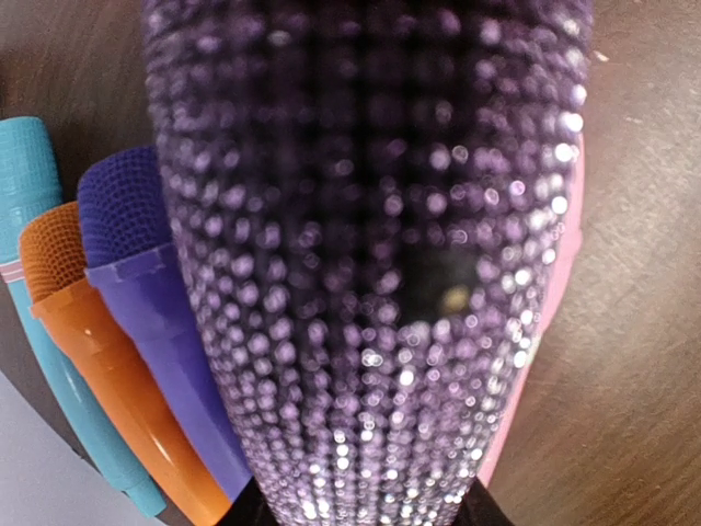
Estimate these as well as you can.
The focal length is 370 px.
Prompt: Along the viewing direction, how far away is the spot at pixel (x=42, y=248)?
Response: 9.7 cm

Prompt: What is the depth value of the spot at pixel (x=200, y=489)?
Response: 13.3 cm

Prompt: Can you tell me which is farther away, the spot at pixel (x=228, y=459) or the spot at pixel (x=234, y=372)?
Response: the spot at pixel (x=228, y=459)

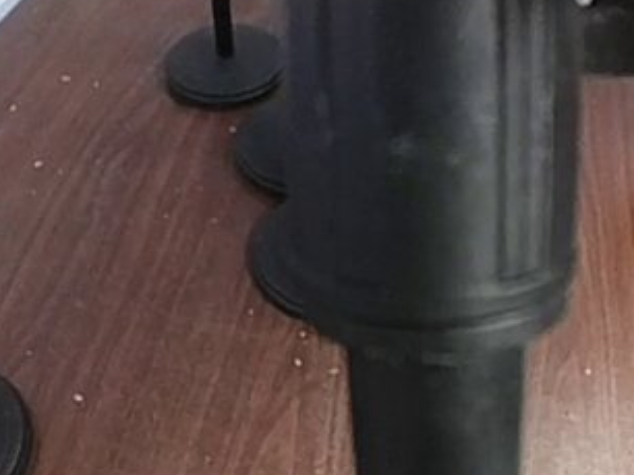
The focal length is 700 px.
Prompt: Along the viewing direction, how far away is the spot at pixel (x=183, y=44)?
Response: 64.8 cm

Prompt: What is the depth value of the spot at pixel (x=114, y=28)?
Response: 69.4 cm

Prompt: Can you tell me which is farther away, the spot at pixel (x=599, y=465) or the spot at pixel (x=152, y=100)?
Response: the spot at pixel (x=152, y=100)

